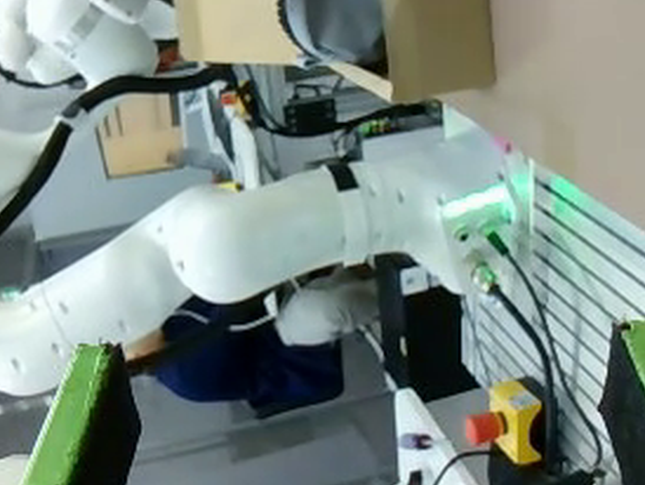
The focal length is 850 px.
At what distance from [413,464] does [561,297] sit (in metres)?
0.400

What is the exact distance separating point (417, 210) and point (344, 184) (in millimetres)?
86

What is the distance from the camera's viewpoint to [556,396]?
3.156 ft

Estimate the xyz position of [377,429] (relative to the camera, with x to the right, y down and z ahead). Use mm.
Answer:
(259, 888, 3994)

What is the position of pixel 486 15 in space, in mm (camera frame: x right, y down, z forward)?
(124, -169, 620)

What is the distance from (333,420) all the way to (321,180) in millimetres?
3234

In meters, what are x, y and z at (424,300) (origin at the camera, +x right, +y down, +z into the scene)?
(0.289, 0.166, 2.423)

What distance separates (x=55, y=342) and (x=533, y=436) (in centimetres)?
56.0

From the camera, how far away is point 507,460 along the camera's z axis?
1.016m

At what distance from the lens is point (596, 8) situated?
0.477 meters

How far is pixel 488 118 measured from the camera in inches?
26.48

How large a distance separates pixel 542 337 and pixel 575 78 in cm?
47.9

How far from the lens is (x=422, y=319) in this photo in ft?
7.997

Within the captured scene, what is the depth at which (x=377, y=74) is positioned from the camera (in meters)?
0.686

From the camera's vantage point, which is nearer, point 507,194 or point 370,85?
point 370,85

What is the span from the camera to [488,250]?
962 mm

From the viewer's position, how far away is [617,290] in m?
0.792

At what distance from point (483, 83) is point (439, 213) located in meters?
0.322

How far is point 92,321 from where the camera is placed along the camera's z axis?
0.884m
